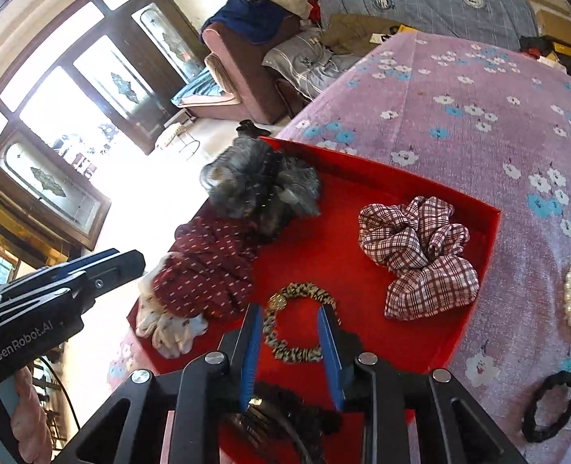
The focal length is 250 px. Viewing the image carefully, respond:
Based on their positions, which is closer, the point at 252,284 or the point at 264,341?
the point at 264,341

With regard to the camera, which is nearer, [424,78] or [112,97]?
[424,78]

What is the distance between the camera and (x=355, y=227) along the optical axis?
0.190m

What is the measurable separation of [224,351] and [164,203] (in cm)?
212.7

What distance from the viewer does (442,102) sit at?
0.763 feet

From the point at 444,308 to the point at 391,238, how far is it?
2.18 inches

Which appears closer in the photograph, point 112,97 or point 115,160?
point 112,97

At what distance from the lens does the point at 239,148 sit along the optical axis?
0.195 metres

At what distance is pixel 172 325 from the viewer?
0.578 feet

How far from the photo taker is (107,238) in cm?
219.7

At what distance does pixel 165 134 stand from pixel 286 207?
2.323 metres

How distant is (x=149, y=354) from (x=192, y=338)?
45mm

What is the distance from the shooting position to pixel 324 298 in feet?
0.549

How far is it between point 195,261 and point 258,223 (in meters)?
0.057

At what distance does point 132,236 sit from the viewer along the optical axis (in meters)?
1.916

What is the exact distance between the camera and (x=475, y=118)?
0.202m

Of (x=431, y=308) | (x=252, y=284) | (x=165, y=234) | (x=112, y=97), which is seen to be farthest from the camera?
(x=112, y=97)

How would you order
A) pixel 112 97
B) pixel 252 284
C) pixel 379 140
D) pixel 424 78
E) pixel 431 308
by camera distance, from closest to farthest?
pixel 431 308 < pixel 252 284 < pixel 379 140 < pixel 424 78 < pixel 112 97

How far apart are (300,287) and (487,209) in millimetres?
146

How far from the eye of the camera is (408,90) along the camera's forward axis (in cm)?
26.7

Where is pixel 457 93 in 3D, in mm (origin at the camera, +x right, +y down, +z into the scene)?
(227, -190, 232)

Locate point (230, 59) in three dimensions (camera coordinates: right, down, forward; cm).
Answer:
(-34.9, -110.6, 127.4)

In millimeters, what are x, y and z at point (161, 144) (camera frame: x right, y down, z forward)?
(-1127, -809, 1968)
